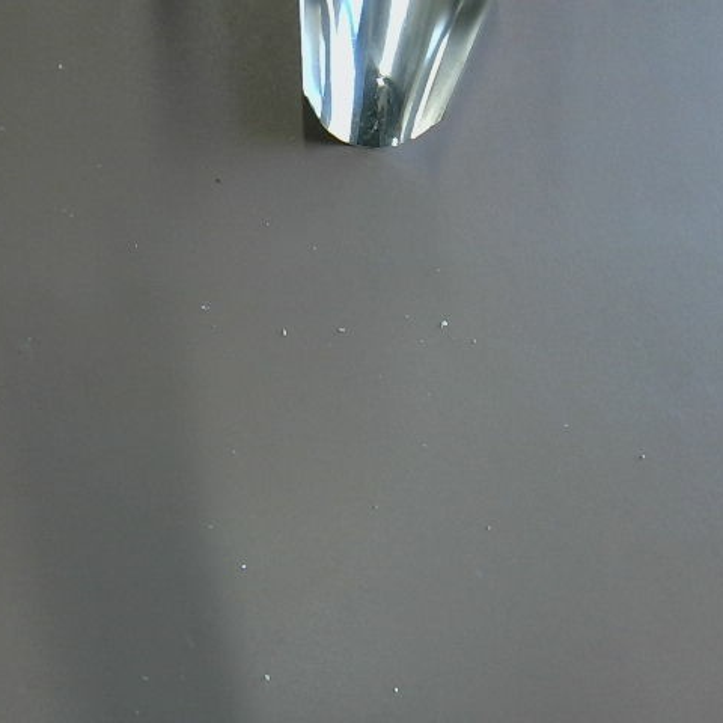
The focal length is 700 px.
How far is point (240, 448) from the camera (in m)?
0.35
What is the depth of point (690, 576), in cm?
35.2
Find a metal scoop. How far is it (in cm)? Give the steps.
Position in the image: (383, 61)
Edges: (303, 73), (460, 73)
Apparent size = 460 - 303 = 157 px
Physical size ≈ 7.3 cm
Depth = focal length * physical size / apparent size = 700 * 7.3 / 157 = 32.5 cm
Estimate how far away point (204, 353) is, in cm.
35.0
